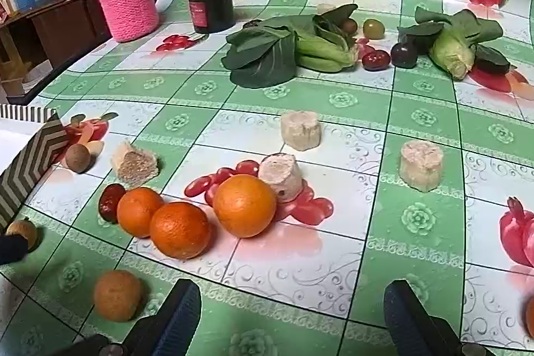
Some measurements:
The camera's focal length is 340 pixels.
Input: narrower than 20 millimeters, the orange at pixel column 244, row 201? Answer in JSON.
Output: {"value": false}
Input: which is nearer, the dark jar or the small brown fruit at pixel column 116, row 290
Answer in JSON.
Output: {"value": "small brown fruit"}
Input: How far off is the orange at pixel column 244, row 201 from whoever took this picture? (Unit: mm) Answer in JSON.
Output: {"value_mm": 169}
